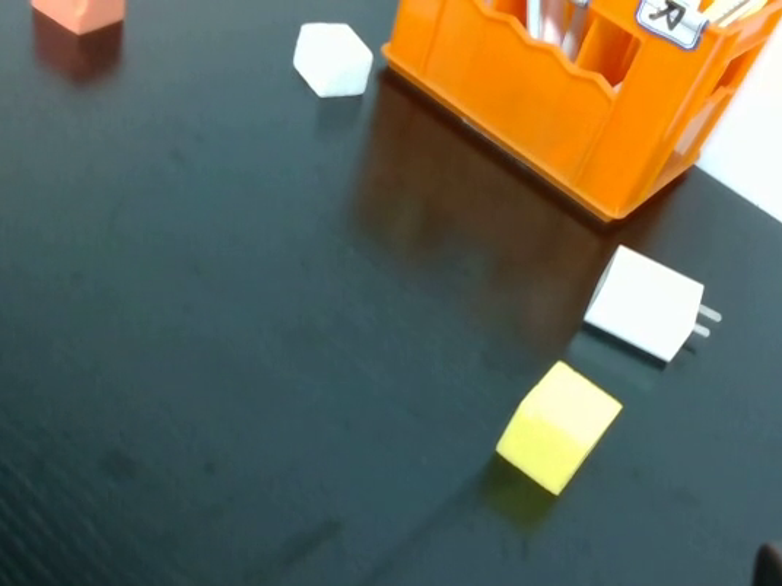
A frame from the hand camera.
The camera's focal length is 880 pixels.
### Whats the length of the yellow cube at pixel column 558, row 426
51 millimeters.

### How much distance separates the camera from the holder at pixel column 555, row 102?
544 millimeters.

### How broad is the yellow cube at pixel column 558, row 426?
37 millimeters.

